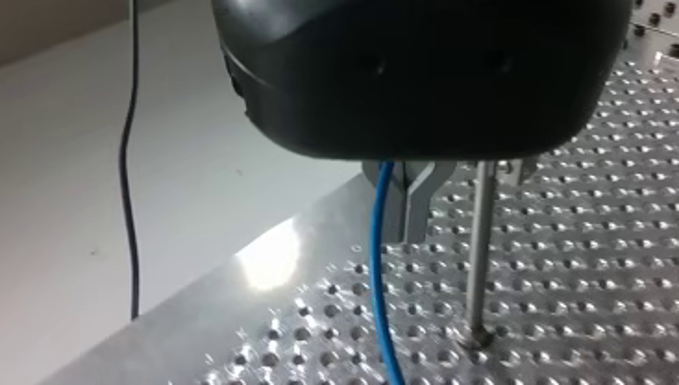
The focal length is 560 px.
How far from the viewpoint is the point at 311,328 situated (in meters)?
0.28

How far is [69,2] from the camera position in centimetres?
225.3

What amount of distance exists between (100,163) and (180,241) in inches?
17.77

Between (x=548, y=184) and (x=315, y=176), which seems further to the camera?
(x=315, y=176)

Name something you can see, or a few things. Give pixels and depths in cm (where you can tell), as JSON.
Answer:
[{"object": "metal post", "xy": [480, 256], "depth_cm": 23.4}, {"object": "thin black wire", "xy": [124, 145]}]

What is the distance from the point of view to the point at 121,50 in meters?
2.21

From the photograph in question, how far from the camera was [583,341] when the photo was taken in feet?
0.86

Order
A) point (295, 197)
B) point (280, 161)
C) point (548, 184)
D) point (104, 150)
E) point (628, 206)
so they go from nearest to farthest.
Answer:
point (628, 206)
point (548, 184)
point (295, 197)
point (280, 161)
point (104, 150)

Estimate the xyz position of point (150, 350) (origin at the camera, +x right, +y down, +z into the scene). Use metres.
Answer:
(-0.094, 0.079, 0.285)

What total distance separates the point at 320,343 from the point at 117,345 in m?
0.10

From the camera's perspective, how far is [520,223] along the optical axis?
32.6 cm

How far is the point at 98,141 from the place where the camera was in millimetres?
1746

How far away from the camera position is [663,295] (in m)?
0.28

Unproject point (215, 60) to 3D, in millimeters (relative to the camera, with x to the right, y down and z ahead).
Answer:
(-455, -487, 2090)

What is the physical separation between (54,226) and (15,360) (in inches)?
15.46

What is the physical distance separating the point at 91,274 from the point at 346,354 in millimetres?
1217

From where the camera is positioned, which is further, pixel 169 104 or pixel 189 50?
pixel 189 50

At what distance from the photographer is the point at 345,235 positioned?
13.14 inches
